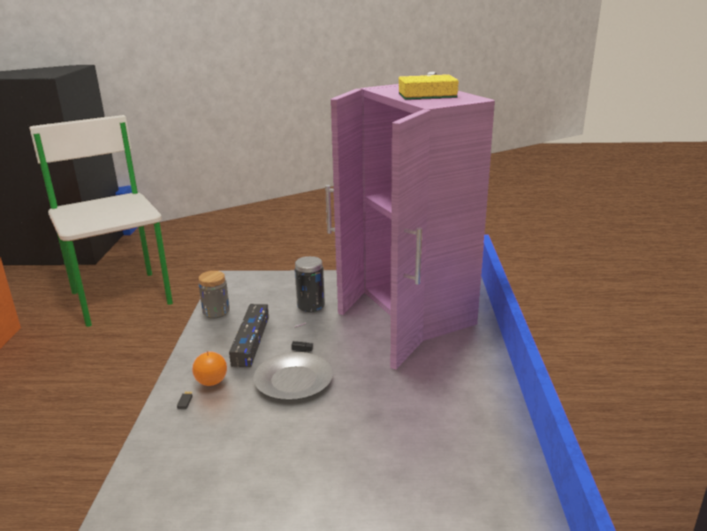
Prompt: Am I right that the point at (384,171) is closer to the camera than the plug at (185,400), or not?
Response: No

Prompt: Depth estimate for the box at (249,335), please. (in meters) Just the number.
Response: 1.36

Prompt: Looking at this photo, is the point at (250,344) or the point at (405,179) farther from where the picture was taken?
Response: point at (250,344)

